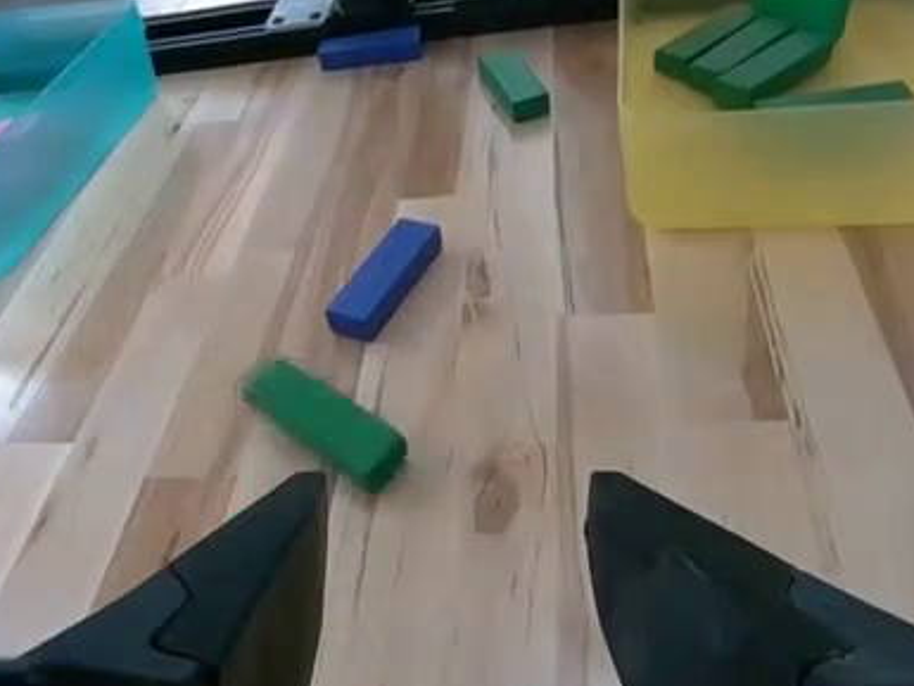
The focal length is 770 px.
What is the distance that the fingertips are from the green block near (x=326, y=426), in centimetres?
=> 21.2
I'm trying to aim at the yellow tray near (x=841, y=119) — tell me the sideways and up/down shift. Report lengths in centimetres.
=> right: 17.7 / up: 4.7
How far forward must the end effector still travel before its fingertips come level with the yellow tray near (x=841, y=119), in centimetres?
=> 24.2
